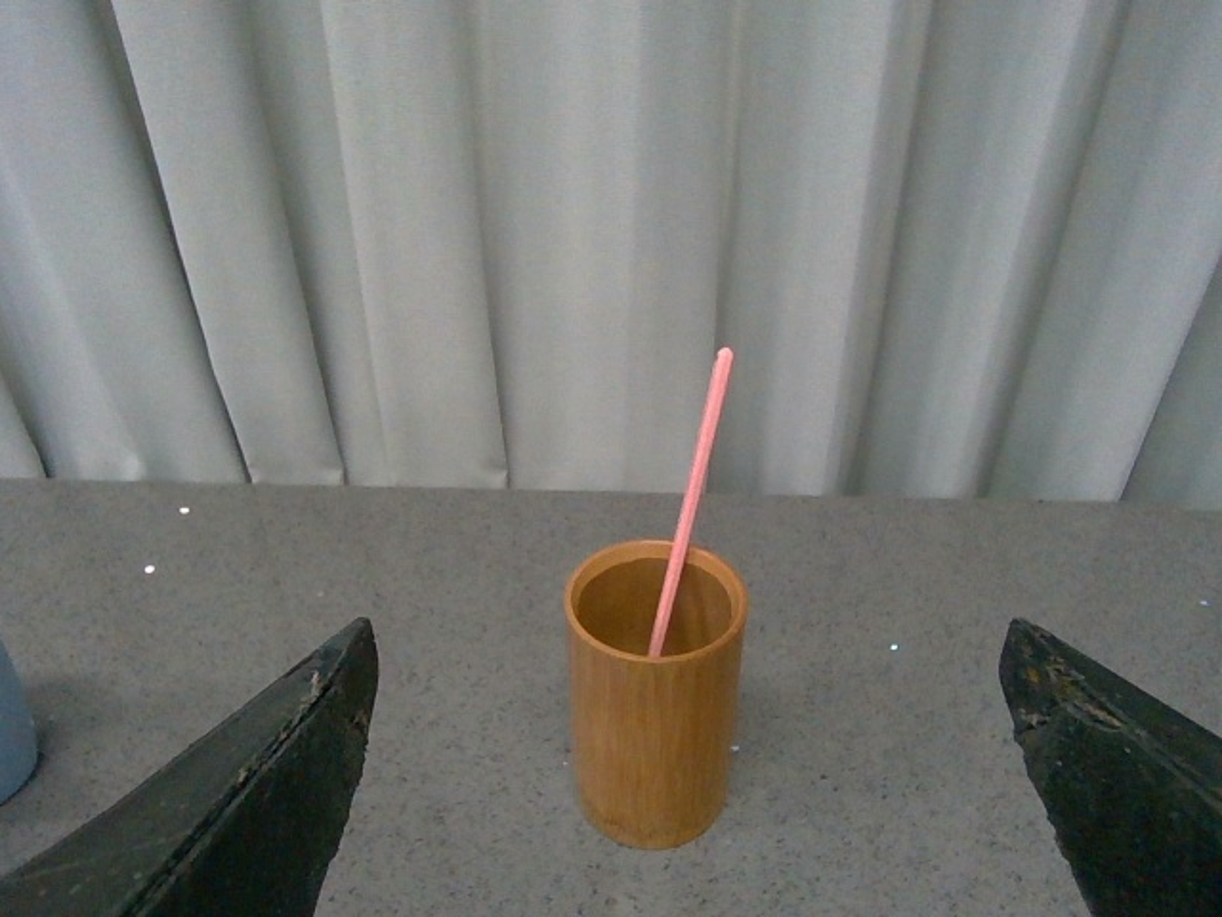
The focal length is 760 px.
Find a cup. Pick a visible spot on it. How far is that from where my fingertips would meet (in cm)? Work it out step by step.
Where the fingertips would meet: pixel (671, 638), depth ≈ 10.0 cm
Cup: pixel (652, 717), depth ≈ 32.3 cm
Forward = object depth - fingertip depth = 32.3 - 10.0 = 22.3 cm
Right of the fingertips ≈ 0.9 cm
Down from the fingertips ≈ 8.4 cm
Straight-line distance = √(forward² + right² + down²) = √(22.3² + 0.9² + 8.4²) = 23.8 cm
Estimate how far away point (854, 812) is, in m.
0.388
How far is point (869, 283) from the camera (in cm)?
56.9
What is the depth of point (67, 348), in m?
0.610
